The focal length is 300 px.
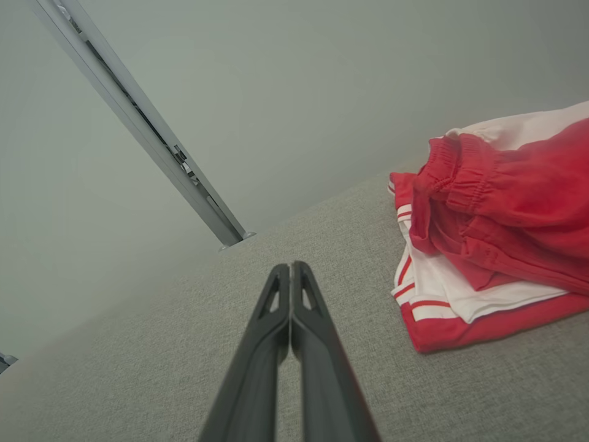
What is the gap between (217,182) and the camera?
694 mm

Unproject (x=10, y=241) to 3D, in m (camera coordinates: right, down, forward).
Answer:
(-0.731, 0.051, 0.737)

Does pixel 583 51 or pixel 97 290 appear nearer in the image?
pixel 583 51

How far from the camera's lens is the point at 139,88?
23.69 inches

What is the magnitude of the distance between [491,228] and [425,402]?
110 mm

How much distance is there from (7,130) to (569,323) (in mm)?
916

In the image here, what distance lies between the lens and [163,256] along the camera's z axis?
778mm

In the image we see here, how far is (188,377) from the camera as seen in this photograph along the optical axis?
25.5 cm

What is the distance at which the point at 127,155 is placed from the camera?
2.147 ft

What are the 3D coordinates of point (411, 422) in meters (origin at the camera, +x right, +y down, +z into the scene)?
(0.063, 0.107, 0.152)

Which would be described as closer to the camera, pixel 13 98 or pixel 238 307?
pixel 238 307

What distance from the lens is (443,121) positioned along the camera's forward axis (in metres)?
0.626

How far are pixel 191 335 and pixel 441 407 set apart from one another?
9.50 inches

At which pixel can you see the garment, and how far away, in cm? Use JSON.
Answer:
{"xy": [540, 209], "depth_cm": 18.0}

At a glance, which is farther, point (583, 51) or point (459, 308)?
point (583, 51)

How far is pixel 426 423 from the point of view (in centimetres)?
14.9

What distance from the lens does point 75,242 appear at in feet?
2.445

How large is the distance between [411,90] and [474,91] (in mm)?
122
